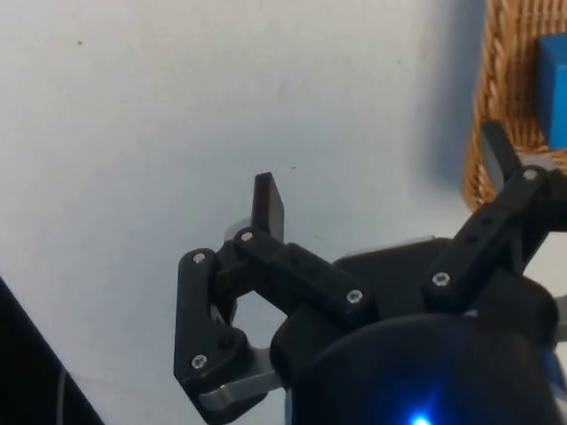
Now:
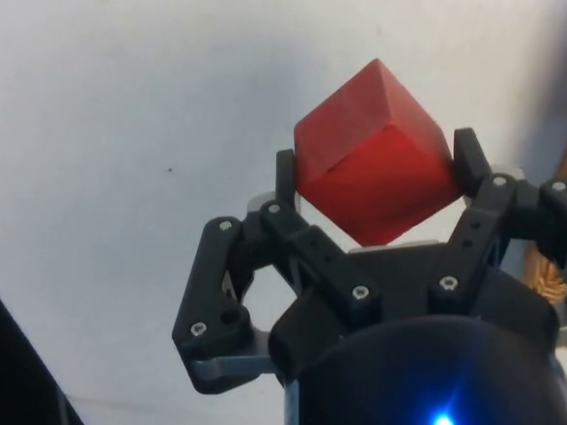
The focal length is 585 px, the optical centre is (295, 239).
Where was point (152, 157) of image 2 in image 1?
[62, 28]
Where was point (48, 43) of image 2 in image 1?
out of view
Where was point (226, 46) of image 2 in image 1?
out of view
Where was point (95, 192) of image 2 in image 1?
[16, 78]
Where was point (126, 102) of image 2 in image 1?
out of view
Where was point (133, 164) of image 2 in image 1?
[46, 39]
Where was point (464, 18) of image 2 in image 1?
out of view
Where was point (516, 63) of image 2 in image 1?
out of view
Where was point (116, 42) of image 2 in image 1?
out of view
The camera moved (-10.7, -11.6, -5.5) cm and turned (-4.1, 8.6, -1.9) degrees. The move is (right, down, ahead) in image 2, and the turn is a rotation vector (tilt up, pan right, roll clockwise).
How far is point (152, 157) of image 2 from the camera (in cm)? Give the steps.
Match in image 1: (62, 28)
Lens distortion: small
Corrected for the turn = (62, 28) rotated by (4.1, -8.6, 1.9) degrees = (-48, -49)
Disparity in y = -49 - 157 = -206 px
Pixels from centre = -49 - 239 = -288 px
Depth = (focal length * move down - pixels from centre * move ahead) / disparity = (585 * (-11.6) - (-288) * (-5.5)) / (-206) = (-6786 - 1584) / (-206) = -8370 / (-206) = 40.6 cm
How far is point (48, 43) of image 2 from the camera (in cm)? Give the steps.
Match in image 1: out of view, so can't triangulate
Depth ≈ 35.6 cm
